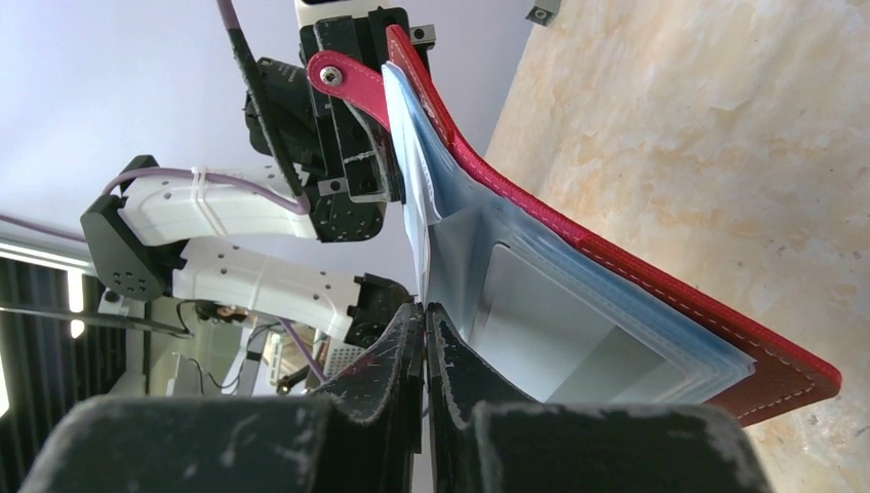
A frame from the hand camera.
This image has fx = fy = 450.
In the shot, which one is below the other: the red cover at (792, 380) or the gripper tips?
the red cover at (792, 380)
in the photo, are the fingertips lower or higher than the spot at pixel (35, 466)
higher
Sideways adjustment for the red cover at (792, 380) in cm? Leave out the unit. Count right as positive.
8.5
